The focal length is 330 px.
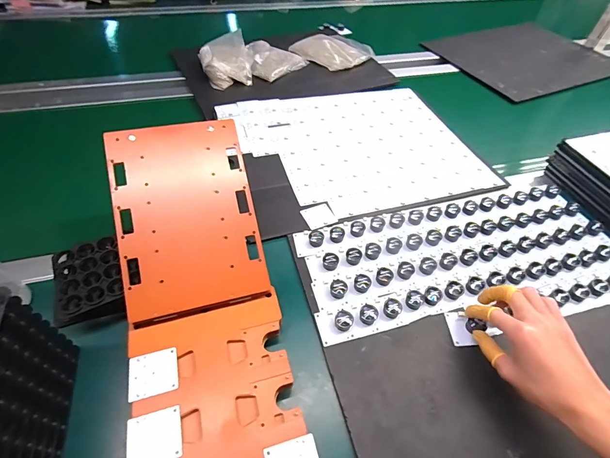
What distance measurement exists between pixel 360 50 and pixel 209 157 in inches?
25.08

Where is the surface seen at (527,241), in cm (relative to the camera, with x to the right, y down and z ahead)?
(33.5, 1.9, 50.4)

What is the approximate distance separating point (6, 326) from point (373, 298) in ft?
1.246

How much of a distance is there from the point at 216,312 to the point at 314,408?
153 mm

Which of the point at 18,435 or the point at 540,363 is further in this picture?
the point at 540,363

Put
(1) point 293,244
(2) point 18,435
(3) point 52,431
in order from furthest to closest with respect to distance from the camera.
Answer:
(1) point 293,244, (3) point 52,431, (2) point 18,435

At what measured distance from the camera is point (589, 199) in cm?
56.0

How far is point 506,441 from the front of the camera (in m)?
0.355

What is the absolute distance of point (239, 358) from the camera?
366 millimetres

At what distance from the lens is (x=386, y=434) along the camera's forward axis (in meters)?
0.352

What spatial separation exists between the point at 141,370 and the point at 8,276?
23.0 centimetres

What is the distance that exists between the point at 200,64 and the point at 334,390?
76.9cm

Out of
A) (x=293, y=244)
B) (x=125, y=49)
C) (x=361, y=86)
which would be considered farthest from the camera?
(x=125, y=49)

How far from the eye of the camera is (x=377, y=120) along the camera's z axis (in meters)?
0.720

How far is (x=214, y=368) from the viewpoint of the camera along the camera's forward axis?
360 mm

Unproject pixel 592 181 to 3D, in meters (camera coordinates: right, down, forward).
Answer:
(0.477, -0.079, 0.555)

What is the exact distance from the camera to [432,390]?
38.2 cm

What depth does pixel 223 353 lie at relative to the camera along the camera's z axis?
369 mm

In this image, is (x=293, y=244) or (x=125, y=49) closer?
(x=293, y=244)

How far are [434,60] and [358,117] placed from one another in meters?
0.386

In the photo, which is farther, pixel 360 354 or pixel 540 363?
pixel 360 354

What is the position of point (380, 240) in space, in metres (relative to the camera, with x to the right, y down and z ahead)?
(0.115, 0.017, 0.513)

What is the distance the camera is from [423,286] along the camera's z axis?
0.462 metres
